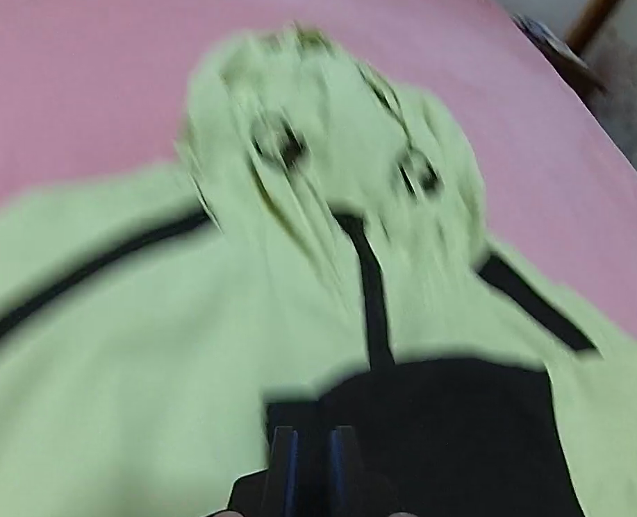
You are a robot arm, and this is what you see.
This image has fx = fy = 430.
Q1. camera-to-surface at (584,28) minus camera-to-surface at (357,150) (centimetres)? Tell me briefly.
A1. Looks like 117.7 cm.

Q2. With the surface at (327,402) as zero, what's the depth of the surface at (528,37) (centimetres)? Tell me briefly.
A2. The surface at (528,37) is 105.4 cm farther back.

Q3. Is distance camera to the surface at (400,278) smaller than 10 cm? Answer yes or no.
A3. no

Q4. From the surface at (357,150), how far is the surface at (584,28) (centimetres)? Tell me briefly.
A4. It comes to 196.6 cm.

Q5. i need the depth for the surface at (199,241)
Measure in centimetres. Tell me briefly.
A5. It's about 23.0 cm away.

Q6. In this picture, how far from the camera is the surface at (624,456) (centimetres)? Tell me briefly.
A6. 22.1 cm from the camera.

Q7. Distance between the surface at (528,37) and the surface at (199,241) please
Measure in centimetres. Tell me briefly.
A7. ~152.7 cm

